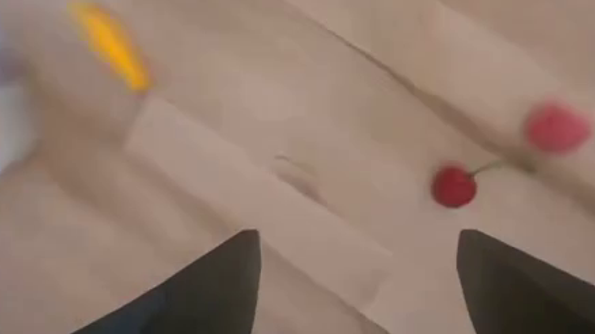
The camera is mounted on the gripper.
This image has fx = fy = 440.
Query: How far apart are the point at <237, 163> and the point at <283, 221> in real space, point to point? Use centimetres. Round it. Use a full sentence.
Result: As the crow flies, the point at <237, 163> to the point at <283, 221> is 5 centimetres.
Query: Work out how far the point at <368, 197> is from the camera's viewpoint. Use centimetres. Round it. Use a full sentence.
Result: Measured from the camera, the point at <368, 197> is 27 centimetres away.
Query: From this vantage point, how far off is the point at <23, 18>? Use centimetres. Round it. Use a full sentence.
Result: The distance from the camera to the point at <23, 18> comes out to 30 centimetres.
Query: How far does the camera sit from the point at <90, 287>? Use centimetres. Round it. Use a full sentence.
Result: In this image, the depth of the point at <90, 287> is roughly 32 centimetres.
